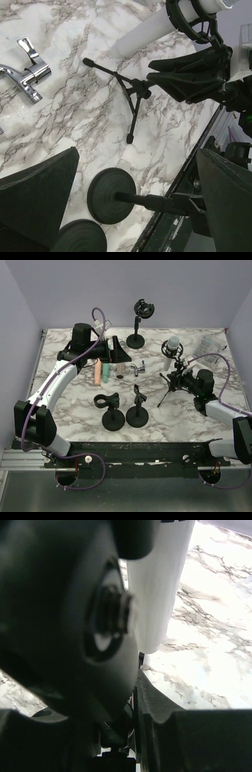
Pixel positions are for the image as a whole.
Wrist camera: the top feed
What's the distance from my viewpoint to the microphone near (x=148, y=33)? 11.6 inches
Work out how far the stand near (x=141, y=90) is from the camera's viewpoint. 16.6 inches
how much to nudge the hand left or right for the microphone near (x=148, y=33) 0.3 inches to the right
